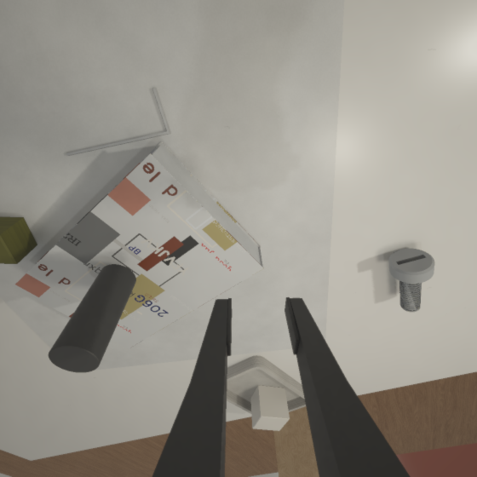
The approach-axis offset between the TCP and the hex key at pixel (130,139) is 11.4 centimetres.
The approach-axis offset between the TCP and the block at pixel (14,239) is 9.7 centimetres.
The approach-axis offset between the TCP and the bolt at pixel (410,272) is 9.1 centimetres.
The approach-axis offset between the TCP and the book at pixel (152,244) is 8.5 centimetres.
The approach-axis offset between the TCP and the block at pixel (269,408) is 9.7 centimetres.
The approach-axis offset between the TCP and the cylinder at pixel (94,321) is 2.6 centimetres.
